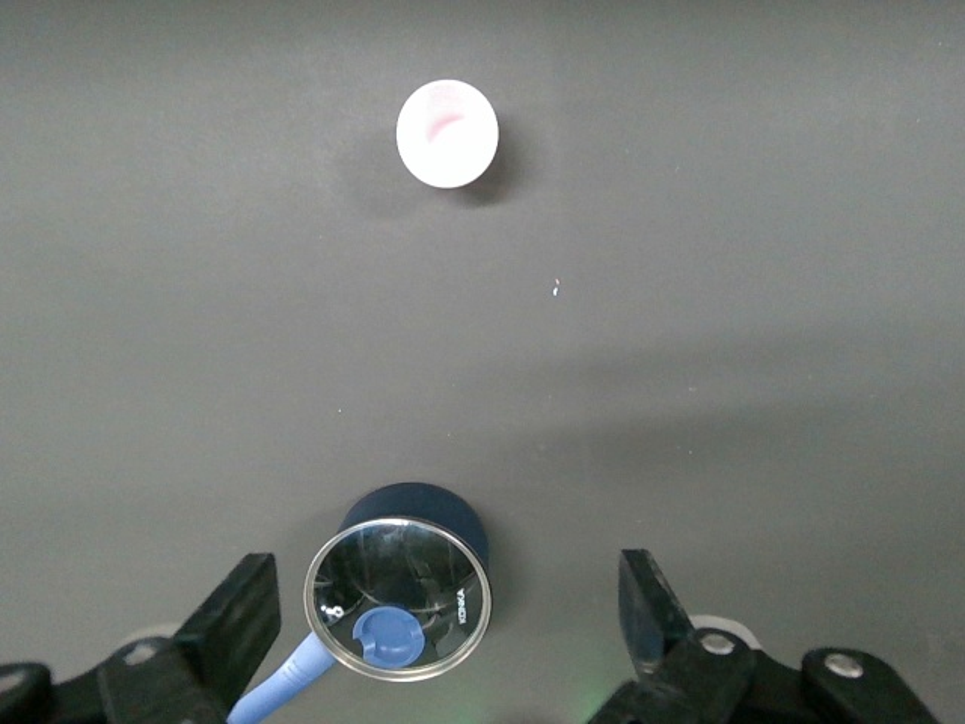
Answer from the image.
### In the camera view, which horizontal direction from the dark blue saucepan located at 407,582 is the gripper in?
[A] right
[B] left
[A] right

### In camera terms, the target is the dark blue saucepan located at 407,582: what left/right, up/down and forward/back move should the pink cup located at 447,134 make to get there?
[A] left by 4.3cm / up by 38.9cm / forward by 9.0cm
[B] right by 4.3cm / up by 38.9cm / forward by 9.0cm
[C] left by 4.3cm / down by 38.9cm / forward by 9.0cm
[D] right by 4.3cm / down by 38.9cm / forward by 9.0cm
[C] left by 4.3cm / down by 38.9cm / forward by 9.0cm

